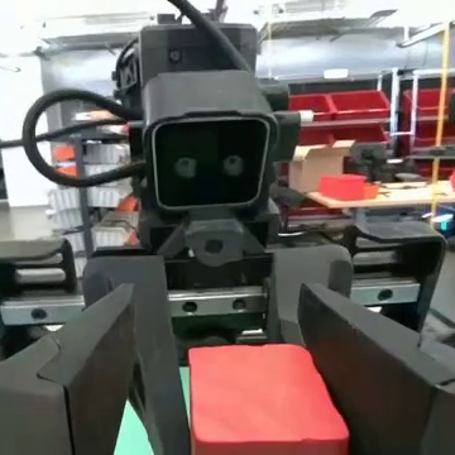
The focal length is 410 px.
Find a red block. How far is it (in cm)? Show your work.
Location: (266, 412)
Endpoints: (191, 400), (330, 400)
Apparent size = 330 - 191 = 139 px
Physical size ≈ 3.0 cm
Distance = focal length * physical size / apparent size = 410 * 3.0 / 139 = 8.8 cm
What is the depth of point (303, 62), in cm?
418.1
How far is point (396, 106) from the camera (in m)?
3.54
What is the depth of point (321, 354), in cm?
9.3
